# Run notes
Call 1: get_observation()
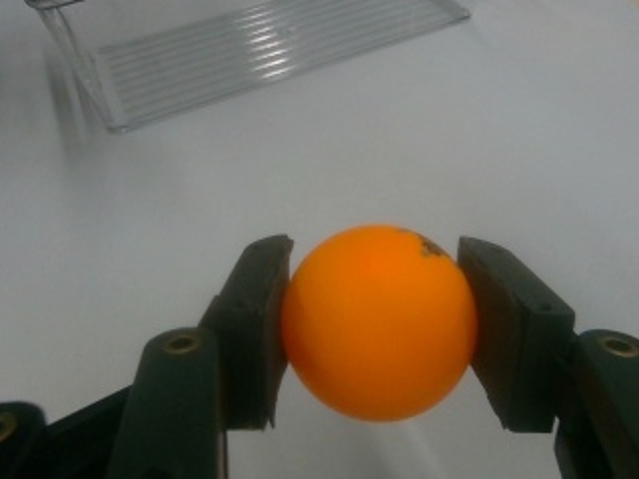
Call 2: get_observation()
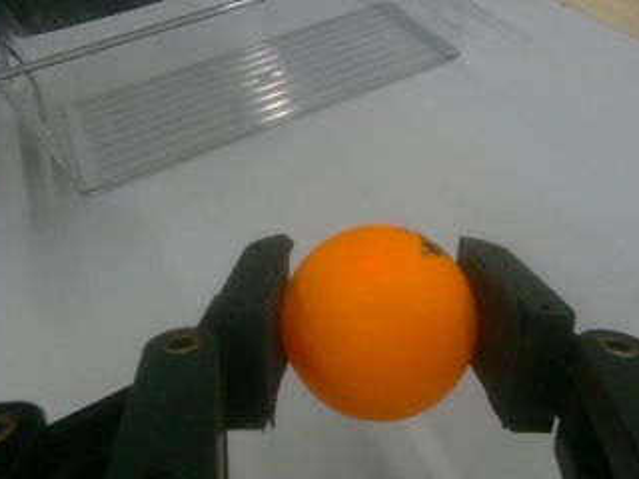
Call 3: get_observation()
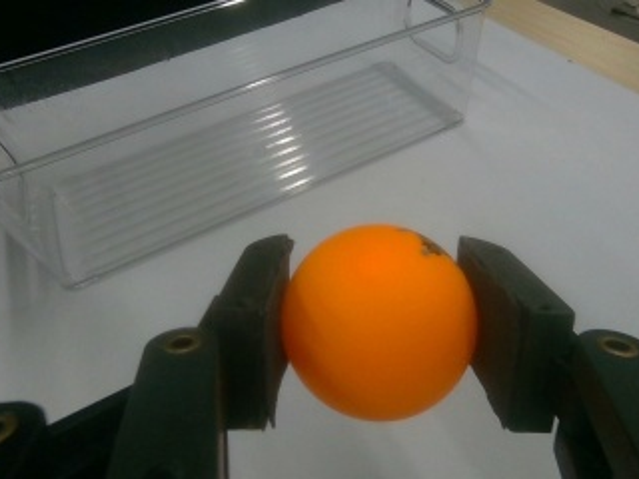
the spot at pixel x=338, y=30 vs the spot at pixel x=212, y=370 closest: spot at pixel x=212, y=370
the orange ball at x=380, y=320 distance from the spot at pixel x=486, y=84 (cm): 27.7
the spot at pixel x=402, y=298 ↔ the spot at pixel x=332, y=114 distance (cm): 23.4
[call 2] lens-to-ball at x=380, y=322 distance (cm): 7.5
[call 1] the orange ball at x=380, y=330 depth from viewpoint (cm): 7.4
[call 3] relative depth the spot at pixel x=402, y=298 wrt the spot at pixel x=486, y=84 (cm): -22.3
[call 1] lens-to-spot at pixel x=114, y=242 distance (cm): 20.6
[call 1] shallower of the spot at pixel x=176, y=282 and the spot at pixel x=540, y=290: spot at pixel x=540, y=290
